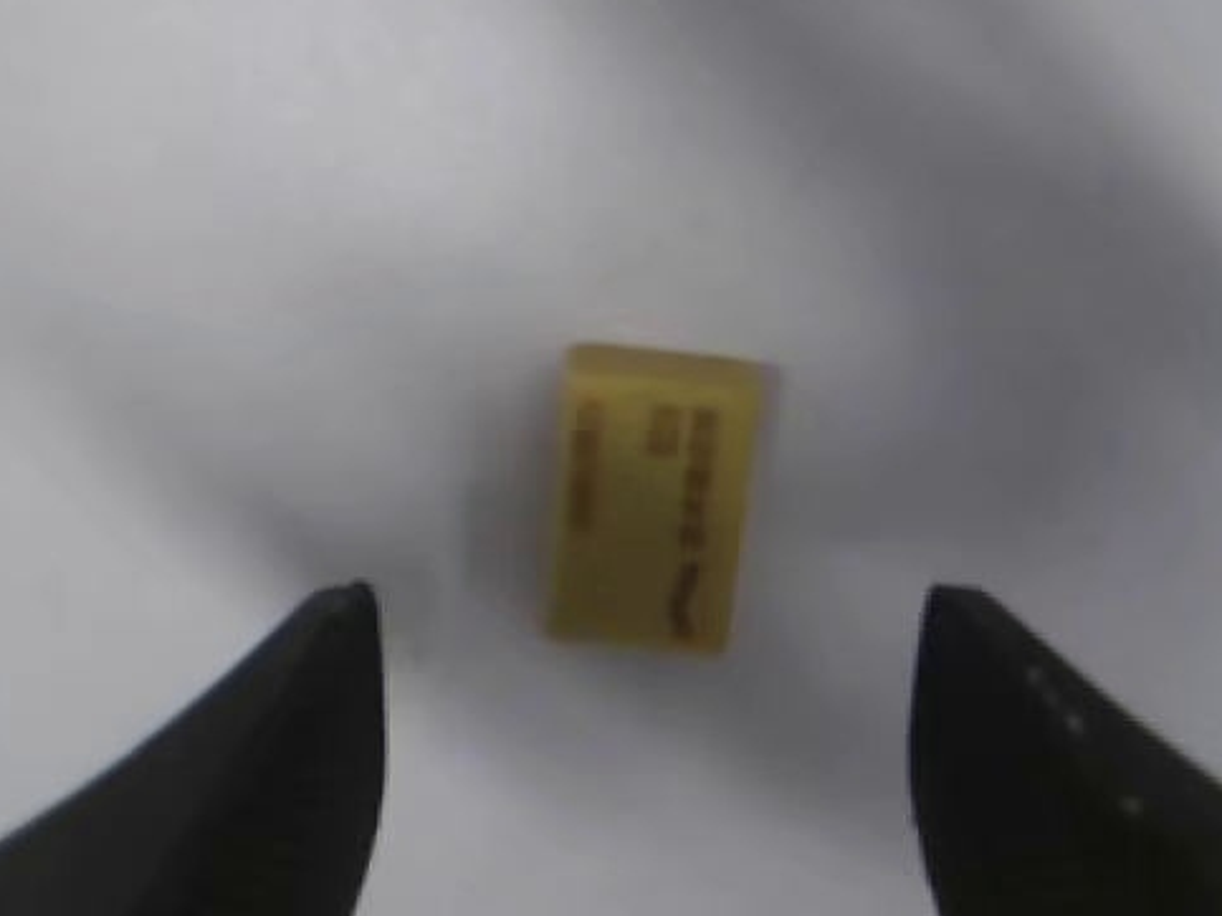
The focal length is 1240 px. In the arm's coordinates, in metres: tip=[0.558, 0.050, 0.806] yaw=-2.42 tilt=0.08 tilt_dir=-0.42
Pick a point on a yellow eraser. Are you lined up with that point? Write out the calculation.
Yellow eraser: pixel (659, 426)
Spot straight below the gripper: (644, 568)
Offset right in the picture ≈ 0.002 m
Offset up in the picture ≈ 0.017 m
Picture right, in the arm's axes = (cos(yaw), sin(yaw)) = (cos(-2.42), sin(-2.42)) = (-0.751, -0.661)
Picture up, in the arm's axes = (-sin(yaw), cos(yaw)) = (0.661, -0.751)
Move = offset right × picture right + offset up × picture up = 0.002 × (-0.751, -0.661) + 0.017 × (0.661, -0.751) = (0.010, -0.014) m
Goal = tip + move = (0.558, 0.050) + (0.010, -0.014) = (0.568, 0.036) m
Length of the move = √(0.010² + (-0.014)²) = 0.017 m
Lined up (within 0.02 m)? 0.017 < 0.02, so yes
